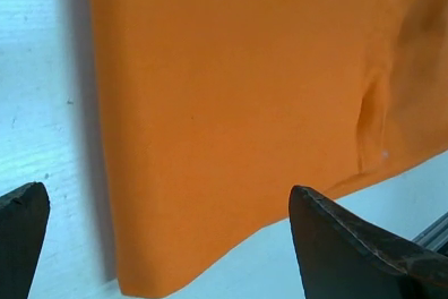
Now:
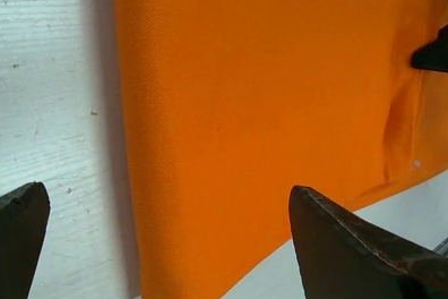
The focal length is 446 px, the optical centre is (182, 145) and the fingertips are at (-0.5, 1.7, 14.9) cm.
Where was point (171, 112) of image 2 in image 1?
[145, 103]
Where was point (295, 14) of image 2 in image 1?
[269, 9]
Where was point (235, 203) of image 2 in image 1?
[209, 191]
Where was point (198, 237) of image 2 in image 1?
[172, 222]
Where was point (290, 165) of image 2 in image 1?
[265, 156]
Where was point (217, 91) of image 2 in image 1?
[192, 83]
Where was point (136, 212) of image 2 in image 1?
[111, 197]
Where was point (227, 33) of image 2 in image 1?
[202, 27]
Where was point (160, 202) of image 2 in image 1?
[133, 188]
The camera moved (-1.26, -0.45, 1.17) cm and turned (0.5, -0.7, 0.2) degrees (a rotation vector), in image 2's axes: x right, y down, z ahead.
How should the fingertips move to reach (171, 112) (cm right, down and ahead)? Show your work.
Match in image 1: (145, 103)
Lens distortion: small
With the camera's turn undone = (145, 103) rotated by (-0.5, 0.7, -0.2) degrees = (150, 107)
Shift in x = 150 − 171 = -21 px
Pixels from centre = 150 − 182 = -32 px
Depth = (focal length × move right − pixels from centre × move ahead) ÷ shift = (446 × (-1.26) − (-32) × 1.17) ÷ (-21) = (-561.96 − (-37.44)) ÷ (-21) = -524.52 ÷ (-21) = 25.0 cm
Right of the camera = (x − centre x) × depth ÷ focal length = (171 − 182) × 25.0 ÷ 446 = -0.6 cm
Down from the camera = (y − centre y) × depth ÷ focal length = (112 − 145) × 25.0 ÷ 446 = -1.8 cm
Offset = (right, down, depth) − fingertips = (-0.6, -1.8, 25.0) − (-0.5, 1.7, 14.9) = (-0.1, -3.5, 10.1) cm
Is that point where the fingertips would close? no
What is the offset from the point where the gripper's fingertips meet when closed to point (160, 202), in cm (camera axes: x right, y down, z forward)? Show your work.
Match in image 1: (133, 188)
Lens distortion: small
With the camera's turn undone = (133, 188) rotated by (-0.5, 0.7, -0.2) degrees = (139, 192)
Shift in x = 139 − 160 = -21 px
Pixels from centre = 139 − 182 = -43 px
Depth = (focal length × move right − pixels from centre × move ahead) ÷ shift = (446 × (-1.26) − (-43) × 1.17) ÷ (-21) = (-561.96 − (-50.31)) ÷ (-21) = -511.65 ÷ (-21) = 24.4 cm
Right of the camera = (x − centre x) × depth ÷ focal length = (160 − 182) × 24.4 ÷ 446 = -1.2 cm
Down from the camera = (y − centre y) × depth ÷ focal length = (202 − 145) × 24.4 ÷ 446 = 3.1 cm
Offset = (right, down, depth) − fingertips = (-1.2, 3.1, 24.4) − (-0.5, 1.7, 14.9) = (-0.7, 1.4, 9.5) cm
Is that point where the fingertips would close? no
